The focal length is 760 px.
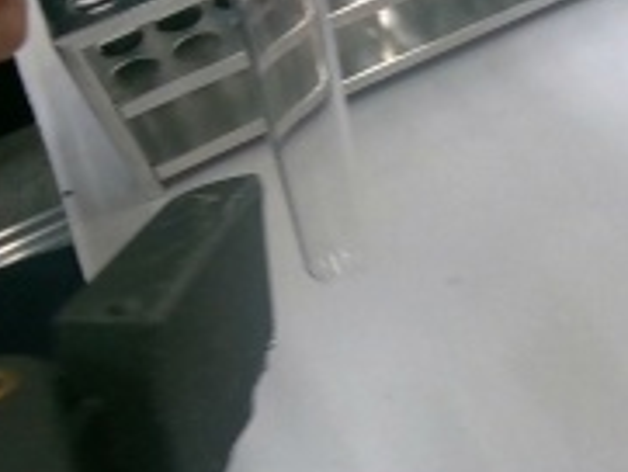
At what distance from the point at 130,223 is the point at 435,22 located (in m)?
0.14

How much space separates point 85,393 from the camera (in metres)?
0.08

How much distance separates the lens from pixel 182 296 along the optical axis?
0.261 ft

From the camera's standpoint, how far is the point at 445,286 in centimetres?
23.7

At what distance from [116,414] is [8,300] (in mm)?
290

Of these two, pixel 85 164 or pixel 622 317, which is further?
pixel 85 164

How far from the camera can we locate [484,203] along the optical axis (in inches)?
10.06

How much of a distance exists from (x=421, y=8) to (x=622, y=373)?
0.582 ft

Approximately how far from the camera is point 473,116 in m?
0.29

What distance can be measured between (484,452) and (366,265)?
0.255ft

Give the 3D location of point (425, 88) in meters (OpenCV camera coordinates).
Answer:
(0.046, -0.060, 0.305)

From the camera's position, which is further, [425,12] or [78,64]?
[425,12]

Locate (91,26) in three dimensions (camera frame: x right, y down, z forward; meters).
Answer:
(-0.067, -0.066, 0.252)

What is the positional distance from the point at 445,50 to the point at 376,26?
0.106 feet

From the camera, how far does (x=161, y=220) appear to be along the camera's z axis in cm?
9.7

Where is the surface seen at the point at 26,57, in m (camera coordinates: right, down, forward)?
(-0.134, -0.085, 0.390)

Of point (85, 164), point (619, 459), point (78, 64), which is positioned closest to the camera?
point (619, 459)

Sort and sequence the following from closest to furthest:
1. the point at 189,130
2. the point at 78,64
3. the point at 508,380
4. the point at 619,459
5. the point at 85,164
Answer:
the point at 619,459 → the point at 508,380 → the point at 78,64 → the point at 189,130 → the point at 85,164

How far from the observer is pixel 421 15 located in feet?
1.01

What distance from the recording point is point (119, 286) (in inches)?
3.21

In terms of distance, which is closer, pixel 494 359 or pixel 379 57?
pixel 494 359

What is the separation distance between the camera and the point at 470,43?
31.8 centimetres

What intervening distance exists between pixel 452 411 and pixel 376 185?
9.6cm
